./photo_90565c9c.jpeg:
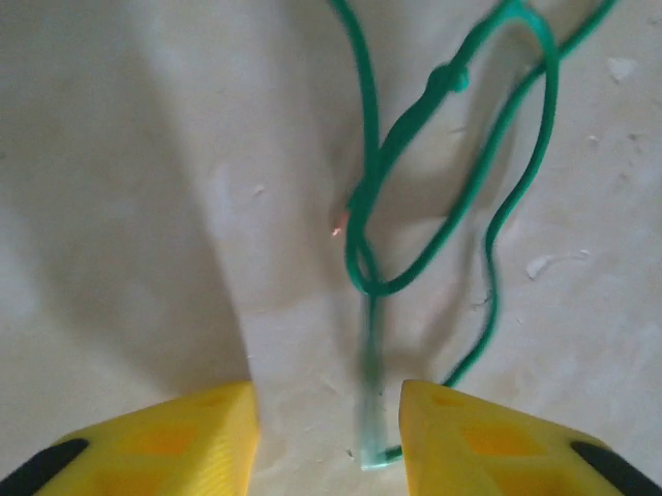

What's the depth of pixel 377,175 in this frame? Around 9.5 cm.
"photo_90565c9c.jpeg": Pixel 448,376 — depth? I'd say 10.2 cm.
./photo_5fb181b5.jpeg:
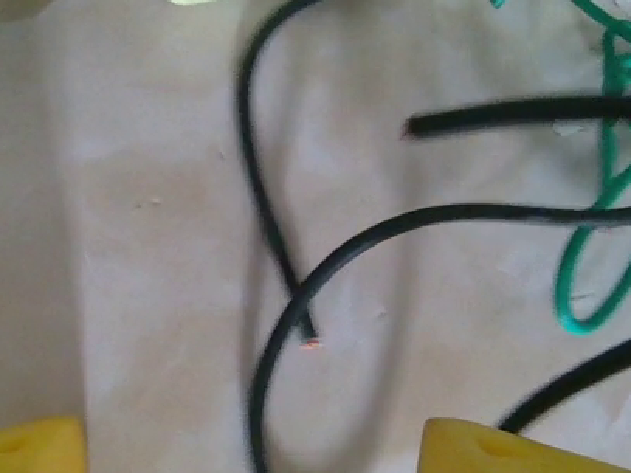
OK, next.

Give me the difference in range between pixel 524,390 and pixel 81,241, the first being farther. By about 3.4 cm.
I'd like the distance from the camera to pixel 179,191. The depth is 11.0 cm.
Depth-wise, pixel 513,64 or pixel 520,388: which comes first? Pixel 520,388, I think.
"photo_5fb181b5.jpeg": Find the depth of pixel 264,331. Somewhere near 11.1 cm.
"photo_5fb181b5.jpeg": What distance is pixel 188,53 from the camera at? Close to 11.7 cm.
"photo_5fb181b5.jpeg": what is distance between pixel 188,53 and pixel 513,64 They're about 8.3 cm apart.
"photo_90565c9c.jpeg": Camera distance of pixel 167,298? About 8.9 cm.
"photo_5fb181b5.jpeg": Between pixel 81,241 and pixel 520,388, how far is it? I'd say 9.4 cm.
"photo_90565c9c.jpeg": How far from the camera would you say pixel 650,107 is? 10.6 cm, roughly.
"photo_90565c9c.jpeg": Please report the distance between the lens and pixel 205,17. About 8.6 cm.
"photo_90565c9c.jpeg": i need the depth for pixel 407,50 It's roughly 9.4 cm from the lens.
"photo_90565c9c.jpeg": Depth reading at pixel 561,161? It's roughly 10.3 cm from the lens.
